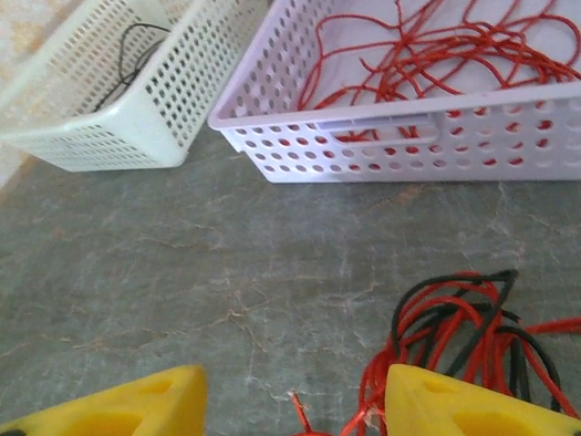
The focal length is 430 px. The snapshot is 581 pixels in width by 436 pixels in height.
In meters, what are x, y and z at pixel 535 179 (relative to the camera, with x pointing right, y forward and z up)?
(0.153, 0.267, 0.024)

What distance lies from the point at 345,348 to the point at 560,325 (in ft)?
0.38

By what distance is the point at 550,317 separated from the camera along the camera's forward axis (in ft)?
0.73

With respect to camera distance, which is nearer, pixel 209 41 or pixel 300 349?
pixel 300 349

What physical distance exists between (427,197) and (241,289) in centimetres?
14.8

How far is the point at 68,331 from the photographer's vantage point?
373 mm

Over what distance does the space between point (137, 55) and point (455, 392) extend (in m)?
0.66

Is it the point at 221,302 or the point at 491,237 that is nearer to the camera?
the point at 491,237

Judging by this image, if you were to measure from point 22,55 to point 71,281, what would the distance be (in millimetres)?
437

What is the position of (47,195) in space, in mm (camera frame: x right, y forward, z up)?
(-301, 536, 28)

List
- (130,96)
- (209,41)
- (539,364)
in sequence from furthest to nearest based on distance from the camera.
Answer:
(209,41)
(130,96)
(539,364)

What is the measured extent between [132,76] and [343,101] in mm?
347

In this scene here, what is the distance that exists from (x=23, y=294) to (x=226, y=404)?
11.18 inches

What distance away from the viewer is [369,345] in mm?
254

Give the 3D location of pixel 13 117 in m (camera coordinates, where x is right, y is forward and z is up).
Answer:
(-0.318, 0.498, 0.115)

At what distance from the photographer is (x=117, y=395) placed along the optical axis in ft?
0.25

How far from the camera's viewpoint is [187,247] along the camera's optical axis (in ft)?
1.22

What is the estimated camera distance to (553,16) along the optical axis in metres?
0.34

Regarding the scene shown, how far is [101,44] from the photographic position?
0.59 meters

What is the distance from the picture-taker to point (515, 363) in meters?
0.20

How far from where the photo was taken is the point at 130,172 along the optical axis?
0.48 metres

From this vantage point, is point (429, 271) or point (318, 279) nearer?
point (429, 271)

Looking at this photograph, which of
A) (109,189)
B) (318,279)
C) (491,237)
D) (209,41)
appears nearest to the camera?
(491,237)
